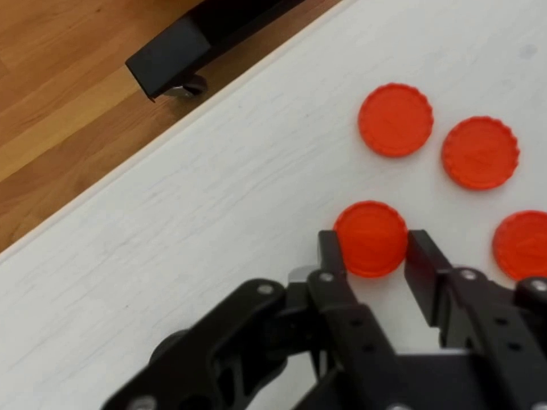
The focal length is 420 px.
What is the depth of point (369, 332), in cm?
9.4
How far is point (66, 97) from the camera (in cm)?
82.0
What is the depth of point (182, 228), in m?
0.179
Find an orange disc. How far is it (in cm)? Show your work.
Pixel: (371, 239)
Edges: (362, 201), (385, 276)
Apparent span = sqrt((385 - 362)^2 + (276 - 201)^2) = 78 px
Physical span ≈ 3.2 cm
Distance = focal length * physical span / apparent span = 420 * 3.2 / 78 = 17.2 cm
